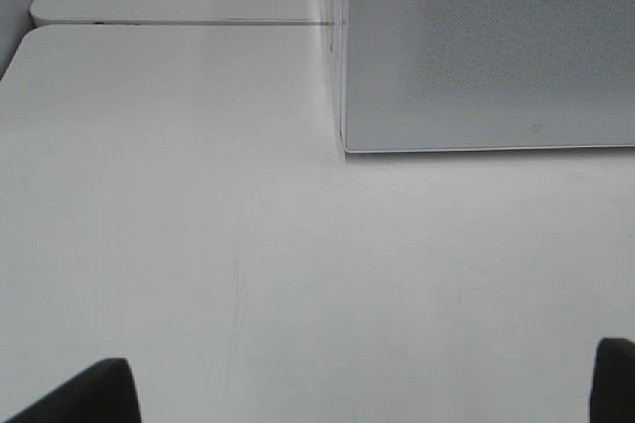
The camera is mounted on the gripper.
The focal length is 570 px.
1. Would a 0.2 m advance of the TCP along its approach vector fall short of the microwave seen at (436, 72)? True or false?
true
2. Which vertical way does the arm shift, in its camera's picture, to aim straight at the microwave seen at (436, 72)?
Go up to aim at the microwave seen at (436, 72).
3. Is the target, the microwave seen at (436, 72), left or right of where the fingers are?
Right, as far as I can tell.
